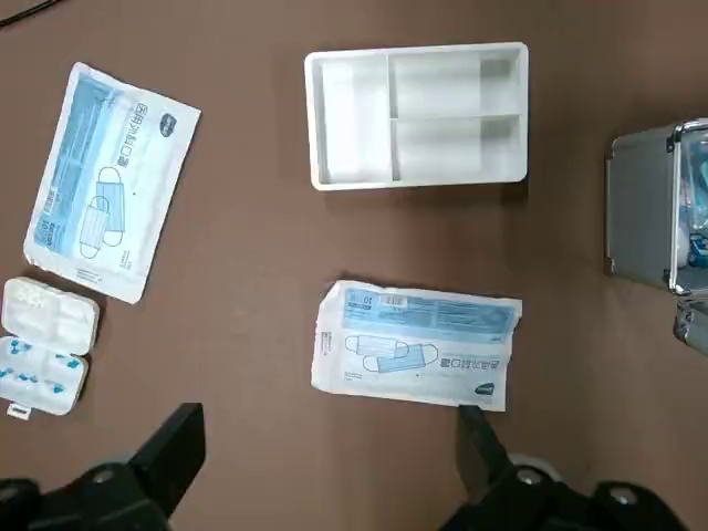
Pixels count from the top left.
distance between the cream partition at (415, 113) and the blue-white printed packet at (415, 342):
26.7cm.
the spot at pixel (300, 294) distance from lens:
52.4cm.
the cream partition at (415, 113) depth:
48.8cm.
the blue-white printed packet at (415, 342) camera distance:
51.6cm.
